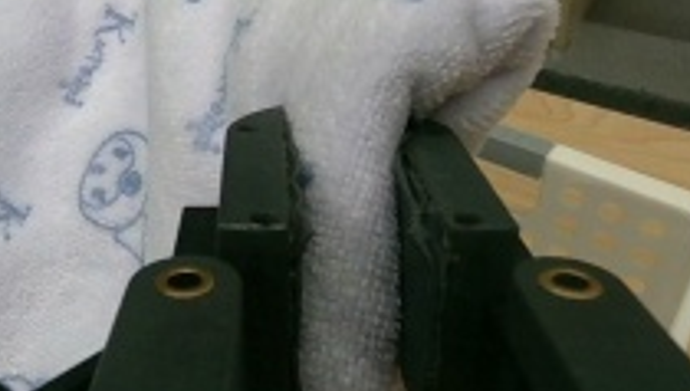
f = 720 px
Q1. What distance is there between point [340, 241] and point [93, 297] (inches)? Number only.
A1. 1.8

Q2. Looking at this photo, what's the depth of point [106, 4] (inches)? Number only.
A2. 5.9

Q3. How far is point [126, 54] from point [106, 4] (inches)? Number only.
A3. 0.7

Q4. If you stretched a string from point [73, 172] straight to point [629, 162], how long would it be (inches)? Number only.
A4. 13.4

